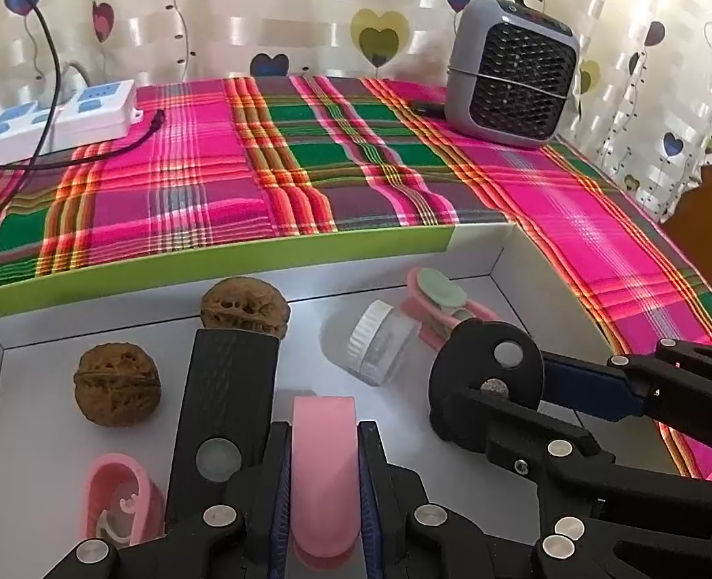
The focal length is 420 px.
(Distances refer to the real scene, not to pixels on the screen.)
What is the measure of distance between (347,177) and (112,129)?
0.586ft

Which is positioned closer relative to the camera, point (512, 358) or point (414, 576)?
point (414, 576)

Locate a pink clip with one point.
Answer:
(324,472)

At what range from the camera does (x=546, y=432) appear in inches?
4.12

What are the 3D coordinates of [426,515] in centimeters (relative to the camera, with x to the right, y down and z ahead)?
(1.5, 4.5, 7.5)

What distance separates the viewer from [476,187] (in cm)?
28.1

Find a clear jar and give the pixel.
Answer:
(380, 339)

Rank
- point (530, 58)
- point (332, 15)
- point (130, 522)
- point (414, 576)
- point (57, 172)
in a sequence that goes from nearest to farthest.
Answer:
point (414, 576)
point (130, 522)
point (57, 172)
point (530, 58)
point (332, 15)

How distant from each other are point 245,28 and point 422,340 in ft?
1.228

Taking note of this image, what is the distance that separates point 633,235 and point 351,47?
36.3 centimetres

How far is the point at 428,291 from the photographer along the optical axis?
16.2cm

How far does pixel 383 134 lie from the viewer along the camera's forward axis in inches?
12.45

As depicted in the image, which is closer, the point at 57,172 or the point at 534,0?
the point at 57,172

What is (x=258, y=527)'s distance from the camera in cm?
6.9

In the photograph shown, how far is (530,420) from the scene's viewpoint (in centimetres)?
10.9

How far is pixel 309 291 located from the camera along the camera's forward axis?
170 mm

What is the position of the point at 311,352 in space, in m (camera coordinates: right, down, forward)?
(-0.017, 0.024, 0.158)

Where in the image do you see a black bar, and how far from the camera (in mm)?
(224, 411), 113 mm

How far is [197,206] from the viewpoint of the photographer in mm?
209
